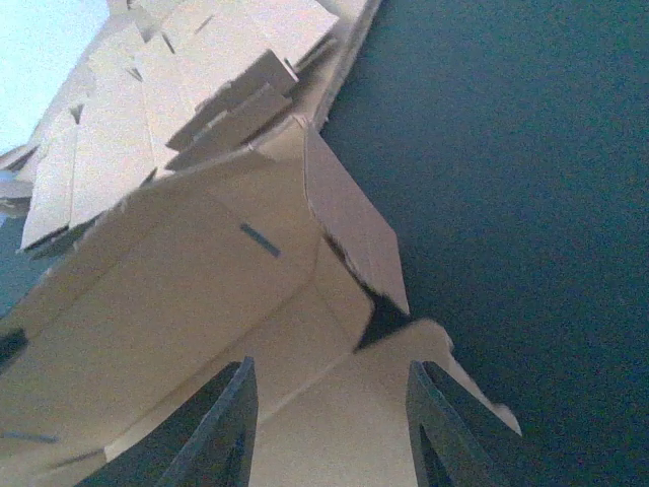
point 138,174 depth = 13.3 in
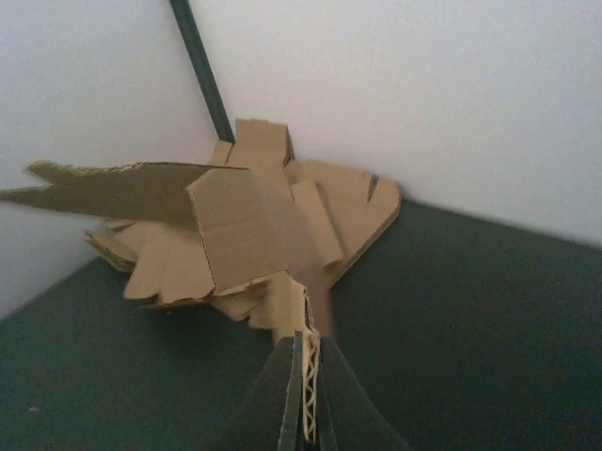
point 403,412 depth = 14.6 in
